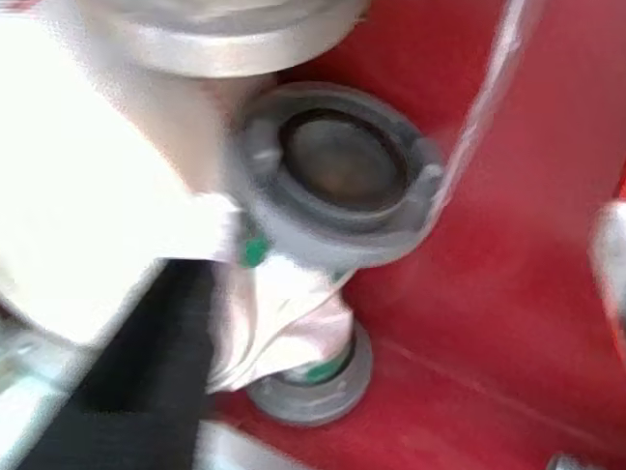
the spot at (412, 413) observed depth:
0.493 m
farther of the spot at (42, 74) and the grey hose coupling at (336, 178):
The grey hose coupling at (336, 178)
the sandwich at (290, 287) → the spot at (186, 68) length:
No sandwich visible
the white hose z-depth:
0.300 m
